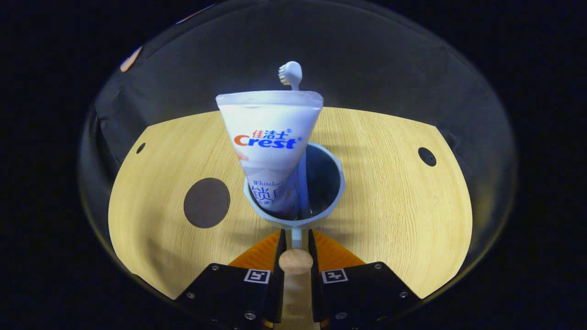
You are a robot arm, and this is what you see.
The spot at pixel x=389, y=226 is at a depth of 156mm.
The range from the camera to the spot at pixel x=176, y=140 is 296mm.
Checking the spot at pixel x=377, y=258 against the dark round coaster near x=207, y=202, the farther from the camera turns out to be the dark round coaster near x=207, y=202.
Measured from the camera, the spot at pixel x=194, y=192 sits behind the spot at pixel x=359, y=241 by 56mm.
The camera sees the wooden desk near x=390, y=206 at a depth of 173mm.
Looking at the spot at pixel x=347, y=246 and the spot at pixel x=328, y=75, the camera sits closer to the spot at pixel x=347, y=246.
